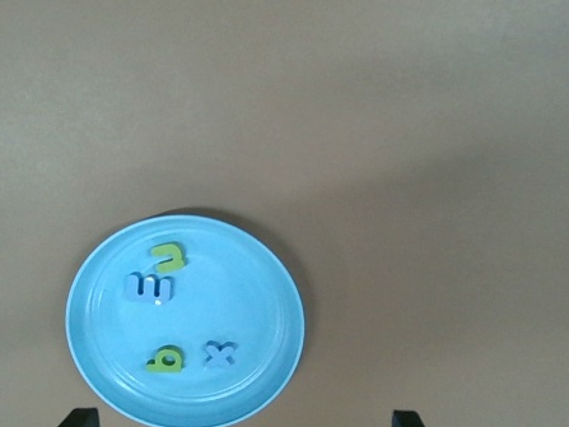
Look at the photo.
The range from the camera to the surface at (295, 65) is 0.40 m.
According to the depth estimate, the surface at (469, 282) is 0.45 m from the camera.
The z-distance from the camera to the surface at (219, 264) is 0.42 m.
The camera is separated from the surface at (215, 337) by 0.44 m.
